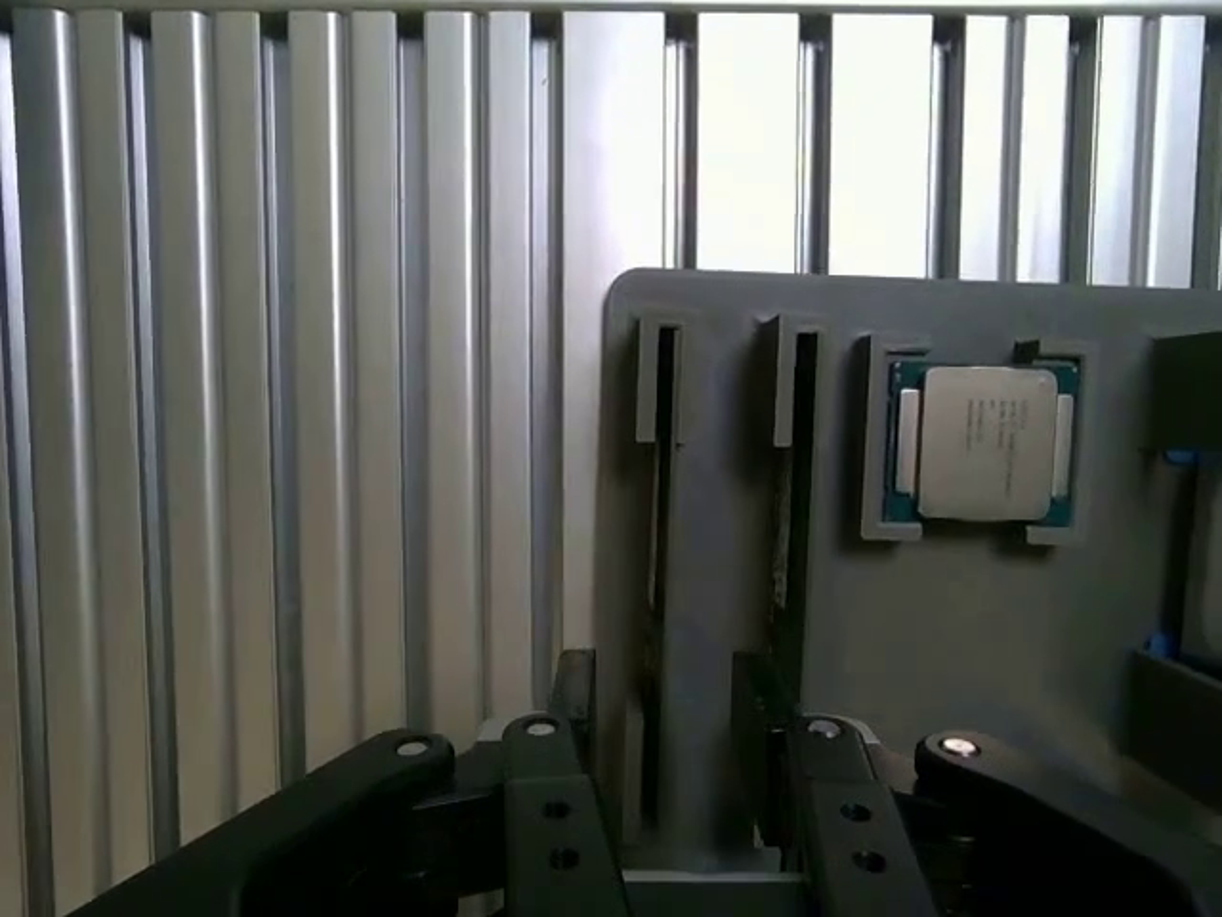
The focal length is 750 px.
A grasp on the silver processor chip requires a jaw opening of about 0.037 m.
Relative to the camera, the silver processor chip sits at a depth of 0.205 m.
